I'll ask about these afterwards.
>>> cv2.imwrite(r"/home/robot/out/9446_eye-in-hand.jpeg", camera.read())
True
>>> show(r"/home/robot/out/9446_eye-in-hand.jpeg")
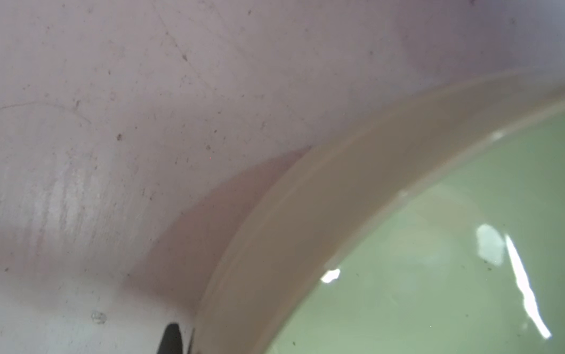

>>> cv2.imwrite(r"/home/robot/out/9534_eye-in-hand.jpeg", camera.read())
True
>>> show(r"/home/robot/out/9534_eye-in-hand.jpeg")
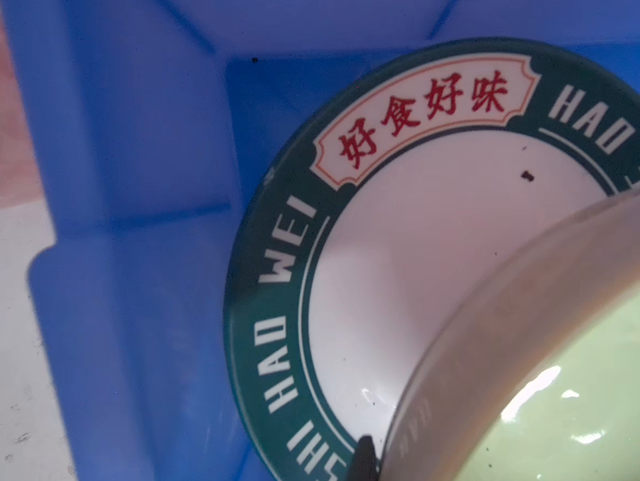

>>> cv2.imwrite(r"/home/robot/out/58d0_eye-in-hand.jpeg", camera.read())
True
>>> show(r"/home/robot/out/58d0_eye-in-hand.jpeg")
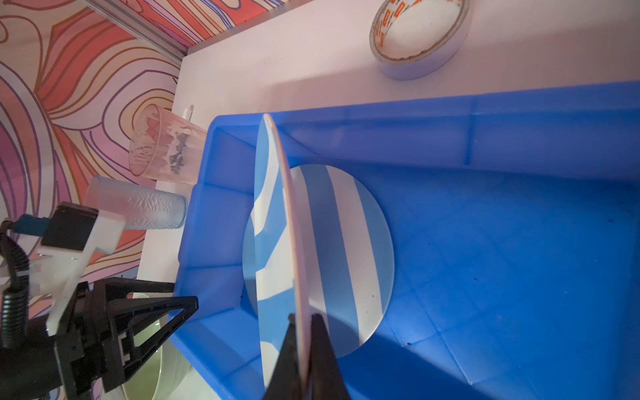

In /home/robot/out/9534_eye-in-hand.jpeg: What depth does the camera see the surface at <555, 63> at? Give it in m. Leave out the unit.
0.120
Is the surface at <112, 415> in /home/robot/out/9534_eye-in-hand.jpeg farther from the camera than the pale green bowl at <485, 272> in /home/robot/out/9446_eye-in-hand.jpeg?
No
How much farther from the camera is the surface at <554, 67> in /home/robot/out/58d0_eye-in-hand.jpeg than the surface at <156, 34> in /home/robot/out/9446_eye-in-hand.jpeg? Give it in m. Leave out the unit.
0.069
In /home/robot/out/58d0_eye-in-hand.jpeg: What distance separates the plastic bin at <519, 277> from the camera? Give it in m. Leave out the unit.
0.165
